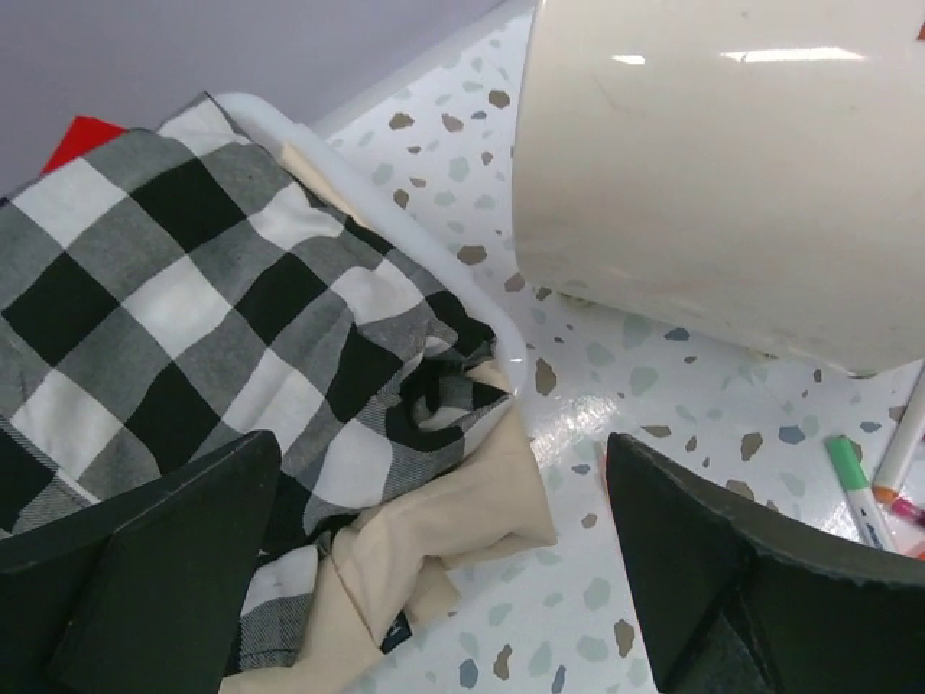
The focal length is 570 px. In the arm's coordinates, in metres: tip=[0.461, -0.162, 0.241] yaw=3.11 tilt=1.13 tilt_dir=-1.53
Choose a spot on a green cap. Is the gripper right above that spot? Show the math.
Green cap: at (849, 470)
Going straight down, the gripper lands at: (484, 471)
Error right in the picture ≈ 0.204 m
Error up in the picture ≈ 0.005 m
Picture right, in the arm's axes = (cos(yaw), sin(yaw)) = (cos(3.11), sin(3.11)) = (-1.000, 0.032)
Picture up, in the arm's axes = (-sin(yaw), cos(yaw)) = (-0.032, -1.000)
Move = error right · picture right + error up · picture up = 0.204 · (-1.000, 0.032) + 0.005 · (-0.032, -1.000) = (-0.204, 0.002) m
New position = tip + move = (0.461, -0.162) + (-0.204, 0.002) = (0.257, -0.160) m
Length of the move = √((-0.204)² + 0.002²) = 0.204 m
Lined up (within 0.02 m)? 0.204 ≥ 0.02, so no
